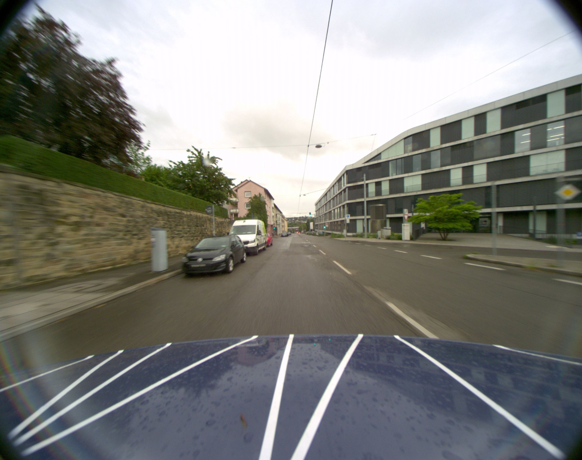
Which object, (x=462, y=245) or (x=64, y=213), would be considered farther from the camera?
(x=462, y=245)

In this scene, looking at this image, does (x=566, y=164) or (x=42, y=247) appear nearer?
(x=42, y=247)

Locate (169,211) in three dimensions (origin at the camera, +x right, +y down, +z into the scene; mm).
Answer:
(-7618, -1281, 12714)

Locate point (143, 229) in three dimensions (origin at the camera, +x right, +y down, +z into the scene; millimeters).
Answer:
(-7419, -148, 10188)

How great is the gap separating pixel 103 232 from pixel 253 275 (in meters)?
6.17

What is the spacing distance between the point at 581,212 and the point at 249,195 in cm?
5284

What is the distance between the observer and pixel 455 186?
32.2 metres

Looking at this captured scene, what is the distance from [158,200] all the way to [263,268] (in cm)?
789

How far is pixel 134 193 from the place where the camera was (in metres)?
10.3

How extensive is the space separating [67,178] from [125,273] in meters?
3.86

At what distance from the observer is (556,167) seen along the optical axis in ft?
82.8

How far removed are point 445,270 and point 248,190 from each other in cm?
4725

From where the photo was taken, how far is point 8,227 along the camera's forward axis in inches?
213

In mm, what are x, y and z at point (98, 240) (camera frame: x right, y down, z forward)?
(-7378, 315, 7775)

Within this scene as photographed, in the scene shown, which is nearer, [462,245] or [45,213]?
[45,213]

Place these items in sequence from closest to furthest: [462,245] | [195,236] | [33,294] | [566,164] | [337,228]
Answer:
[33,294], [195,236], [462,245], [566,164], [337,228]

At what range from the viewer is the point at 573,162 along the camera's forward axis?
24338 millimetres

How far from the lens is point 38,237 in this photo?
19.8 feet

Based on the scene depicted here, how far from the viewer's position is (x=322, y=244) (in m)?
26.7

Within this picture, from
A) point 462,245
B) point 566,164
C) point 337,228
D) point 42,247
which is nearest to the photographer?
point 42,247

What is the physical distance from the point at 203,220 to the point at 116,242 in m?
8.69

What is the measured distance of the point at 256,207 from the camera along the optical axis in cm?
5081

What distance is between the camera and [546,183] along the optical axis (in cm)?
2456
